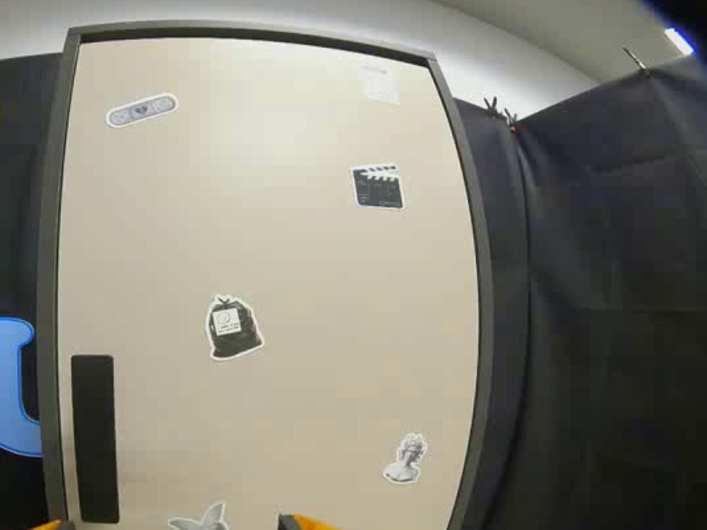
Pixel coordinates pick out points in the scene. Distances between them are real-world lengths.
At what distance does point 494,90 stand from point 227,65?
1.162m

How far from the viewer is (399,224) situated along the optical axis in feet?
1.149

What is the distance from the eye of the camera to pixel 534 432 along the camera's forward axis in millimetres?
971

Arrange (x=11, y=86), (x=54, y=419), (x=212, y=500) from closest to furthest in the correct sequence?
(x=54, y=419) → (x=212, y=500) → (x=11, y=86)

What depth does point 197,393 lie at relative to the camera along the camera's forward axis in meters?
0.271

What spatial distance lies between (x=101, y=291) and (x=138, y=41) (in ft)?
0.848

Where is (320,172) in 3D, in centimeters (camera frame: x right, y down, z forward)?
(-2.1, -8.2, 33.5)

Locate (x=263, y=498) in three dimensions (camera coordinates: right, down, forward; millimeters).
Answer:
(-55, 198, 275)

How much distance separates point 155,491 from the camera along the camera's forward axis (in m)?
0.244

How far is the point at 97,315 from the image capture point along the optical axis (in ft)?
0.825

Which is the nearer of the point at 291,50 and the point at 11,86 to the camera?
the point at 291,50

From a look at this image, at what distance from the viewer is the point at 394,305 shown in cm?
33.6

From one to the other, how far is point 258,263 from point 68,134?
18.6cm

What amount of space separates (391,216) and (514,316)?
74.7cm

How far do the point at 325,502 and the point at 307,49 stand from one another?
444 mm

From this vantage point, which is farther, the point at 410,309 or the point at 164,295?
the point at 410,309

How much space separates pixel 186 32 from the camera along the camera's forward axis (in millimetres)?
324

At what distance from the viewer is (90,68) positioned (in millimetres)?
282

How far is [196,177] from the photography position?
0.298 meters

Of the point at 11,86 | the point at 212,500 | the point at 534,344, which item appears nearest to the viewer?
the point at 212,500

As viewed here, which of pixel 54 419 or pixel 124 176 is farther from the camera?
pixel 124 176

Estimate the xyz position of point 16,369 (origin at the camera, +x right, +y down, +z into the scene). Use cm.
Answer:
(-56.2, 19.2, 54.9)

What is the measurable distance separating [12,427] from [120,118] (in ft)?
2.161
